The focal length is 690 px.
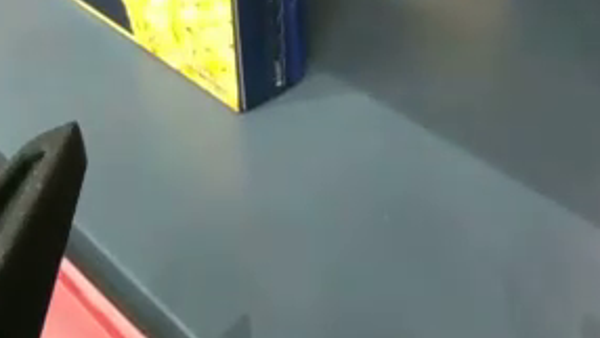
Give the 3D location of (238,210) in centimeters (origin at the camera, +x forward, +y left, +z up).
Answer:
(24.7, 2.1, -1.5)

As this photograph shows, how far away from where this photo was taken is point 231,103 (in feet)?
0.926

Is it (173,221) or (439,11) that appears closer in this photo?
(173,221)

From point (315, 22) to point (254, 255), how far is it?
0.139 meters

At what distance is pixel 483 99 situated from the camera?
286 millimetres

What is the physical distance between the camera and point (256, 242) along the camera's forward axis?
23.8 cm

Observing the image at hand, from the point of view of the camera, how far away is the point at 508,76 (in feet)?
0.972

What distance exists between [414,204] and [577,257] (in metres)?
0.057

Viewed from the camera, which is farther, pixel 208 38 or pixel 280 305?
pixel 208 38

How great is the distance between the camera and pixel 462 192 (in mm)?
251

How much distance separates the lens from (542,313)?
0.709ft

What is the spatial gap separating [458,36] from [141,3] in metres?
0.143

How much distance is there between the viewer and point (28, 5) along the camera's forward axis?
1.109 ft

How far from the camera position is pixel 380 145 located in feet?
0.880

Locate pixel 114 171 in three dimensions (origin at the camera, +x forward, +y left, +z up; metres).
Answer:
(0.261, 0.069, 0.000)

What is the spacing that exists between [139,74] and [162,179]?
0.211 feet

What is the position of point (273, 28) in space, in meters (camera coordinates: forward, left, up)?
(0.267, 0.009, 0.055)

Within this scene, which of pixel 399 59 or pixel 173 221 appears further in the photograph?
pixel 399 59

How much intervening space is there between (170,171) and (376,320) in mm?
97

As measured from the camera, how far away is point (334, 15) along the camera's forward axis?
33.1cm

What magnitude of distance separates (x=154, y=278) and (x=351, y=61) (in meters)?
0.135
